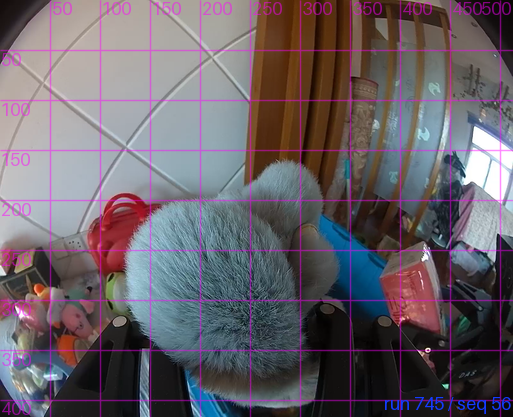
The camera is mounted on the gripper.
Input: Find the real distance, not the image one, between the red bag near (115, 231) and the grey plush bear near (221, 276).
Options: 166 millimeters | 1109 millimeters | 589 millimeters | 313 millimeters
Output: 589 millimeters
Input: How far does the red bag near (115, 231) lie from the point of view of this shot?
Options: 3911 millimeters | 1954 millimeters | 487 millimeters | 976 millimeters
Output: 487 millimeters
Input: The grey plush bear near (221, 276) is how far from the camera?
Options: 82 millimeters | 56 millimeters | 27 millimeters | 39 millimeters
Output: 56 millimeters
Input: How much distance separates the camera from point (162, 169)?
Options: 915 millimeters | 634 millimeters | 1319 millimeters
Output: 634 millimeters
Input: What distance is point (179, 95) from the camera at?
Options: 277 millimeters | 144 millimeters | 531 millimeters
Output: 531 millimeters
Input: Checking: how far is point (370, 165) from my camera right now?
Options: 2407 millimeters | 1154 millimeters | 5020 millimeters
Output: 1154 millimeters
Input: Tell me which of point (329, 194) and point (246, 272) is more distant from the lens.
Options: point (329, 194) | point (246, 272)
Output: point (329, 194)
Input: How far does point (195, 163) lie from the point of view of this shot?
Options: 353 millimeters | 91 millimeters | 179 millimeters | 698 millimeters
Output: 698 millimeters
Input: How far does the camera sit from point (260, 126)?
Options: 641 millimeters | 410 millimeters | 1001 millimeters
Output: 641 millimeters
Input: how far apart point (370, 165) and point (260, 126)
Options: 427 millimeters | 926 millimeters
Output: 926 millimeters
